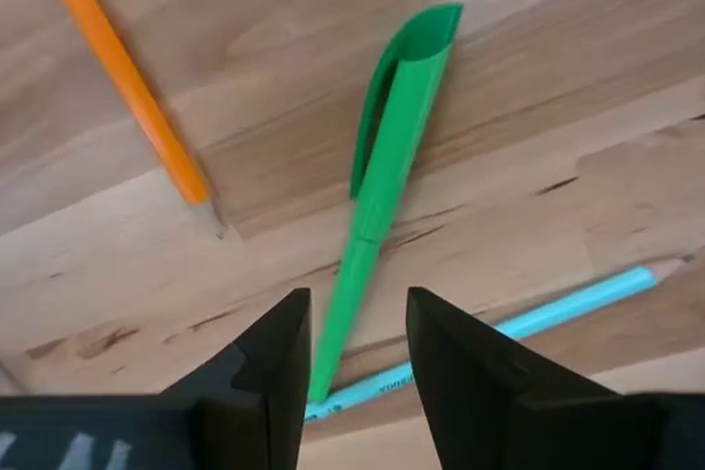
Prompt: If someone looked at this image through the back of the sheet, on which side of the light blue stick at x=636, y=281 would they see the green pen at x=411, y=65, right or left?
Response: right

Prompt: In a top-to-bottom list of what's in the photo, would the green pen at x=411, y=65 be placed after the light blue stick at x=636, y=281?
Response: no

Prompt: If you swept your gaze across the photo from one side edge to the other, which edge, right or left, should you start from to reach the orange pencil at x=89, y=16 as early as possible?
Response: left

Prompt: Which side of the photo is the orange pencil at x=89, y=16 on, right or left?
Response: left

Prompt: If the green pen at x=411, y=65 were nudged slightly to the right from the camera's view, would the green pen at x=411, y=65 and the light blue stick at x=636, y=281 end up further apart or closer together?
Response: closer together

